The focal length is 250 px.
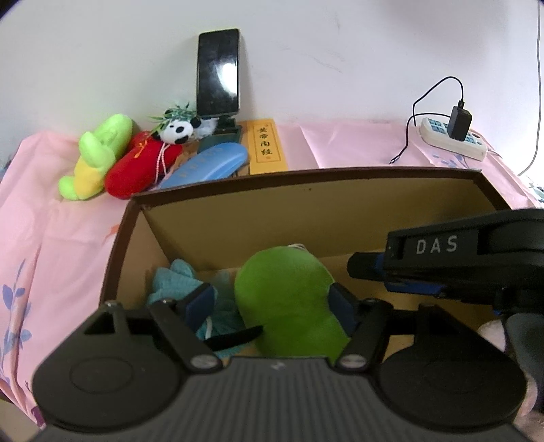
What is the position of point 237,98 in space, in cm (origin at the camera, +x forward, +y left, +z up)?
(38.6, 7.2, 21.6)

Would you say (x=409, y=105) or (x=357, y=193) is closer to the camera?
(x=357, y=193)

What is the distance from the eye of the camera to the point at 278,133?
455mm

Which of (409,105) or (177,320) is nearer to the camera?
(177,320)

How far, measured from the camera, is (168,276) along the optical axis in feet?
0.57

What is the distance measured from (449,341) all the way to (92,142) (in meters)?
0.45

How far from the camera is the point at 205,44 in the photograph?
342mm

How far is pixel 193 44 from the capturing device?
0.35m

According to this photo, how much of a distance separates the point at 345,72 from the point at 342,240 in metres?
0.37

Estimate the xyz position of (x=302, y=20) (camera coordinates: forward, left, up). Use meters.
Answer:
(0.339, -0.039, 0.366)

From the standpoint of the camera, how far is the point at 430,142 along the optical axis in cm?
45.5

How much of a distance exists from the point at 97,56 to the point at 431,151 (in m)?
0.71

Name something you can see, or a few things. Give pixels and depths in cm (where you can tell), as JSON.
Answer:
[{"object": "cardboard box", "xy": [306, 211], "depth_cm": 20.8}, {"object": "teal soft toy", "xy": [177, 282], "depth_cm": 17.2}, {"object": "green plush", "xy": [286, 296]}]

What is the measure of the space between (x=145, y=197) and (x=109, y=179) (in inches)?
9.43

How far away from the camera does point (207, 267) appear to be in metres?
0.23

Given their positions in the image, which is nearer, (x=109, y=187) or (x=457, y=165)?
(x=109, y=187)

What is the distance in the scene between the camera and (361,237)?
0.790 feet

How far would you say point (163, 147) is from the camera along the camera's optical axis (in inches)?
14.64
